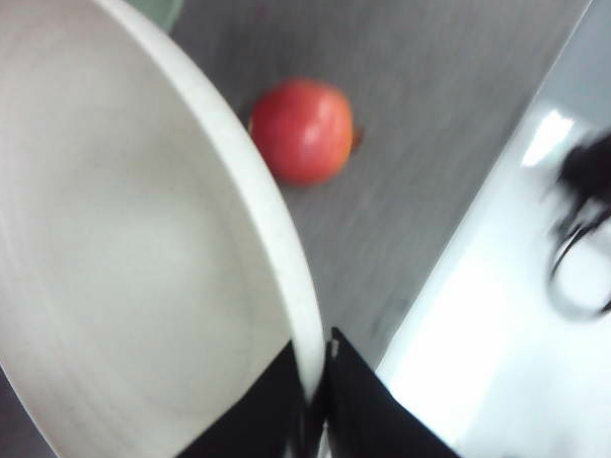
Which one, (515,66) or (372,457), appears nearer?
(372,457)

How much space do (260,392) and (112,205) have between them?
0.104 meters

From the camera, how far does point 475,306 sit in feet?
1.236

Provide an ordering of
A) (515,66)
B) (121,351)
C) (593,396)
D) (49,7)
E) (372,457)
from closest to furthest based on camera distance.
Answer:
(372,457) → (49,7) → (121,351) → (593,396) → (515,66)

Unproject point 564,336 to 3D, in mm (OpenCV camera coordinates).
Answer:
(214, 89, 375)

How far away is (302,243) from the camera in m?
0.378

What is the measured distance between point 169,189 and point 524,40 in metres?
0.412

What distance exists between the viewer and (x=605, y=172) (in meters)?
0.367

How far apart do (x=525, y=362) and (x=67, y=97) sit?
1.205 ft

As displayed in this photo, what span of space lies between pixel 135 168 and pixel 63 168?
40 mm

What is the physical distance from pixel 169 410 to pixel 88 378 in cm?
4.9

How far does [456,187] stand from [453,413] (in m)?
0.186

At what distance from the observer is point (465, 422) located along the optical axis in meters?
0.358

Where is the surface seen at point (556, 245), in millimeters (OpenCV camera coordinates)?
(215, 14, 389)

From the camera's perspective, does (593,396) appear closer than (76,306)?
No

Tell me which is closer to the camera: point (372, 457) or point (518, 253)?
point (372, 457)

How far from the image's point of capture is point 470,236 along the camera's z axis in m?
0.388

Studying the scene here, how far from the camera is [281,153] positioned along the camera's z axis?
0.337 metres

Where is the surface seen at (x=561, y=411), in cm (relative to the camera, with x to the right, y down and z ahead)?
(20.5, 14.6, 36.3)

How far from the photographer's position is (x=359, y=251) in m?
0.381

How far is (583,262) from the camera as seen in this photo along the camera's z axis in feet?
1.273

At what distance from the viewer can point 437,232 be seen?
38.8 cm

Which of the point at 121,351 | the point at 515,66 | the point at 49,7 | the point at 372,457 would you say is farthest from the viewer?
the point at 515,66
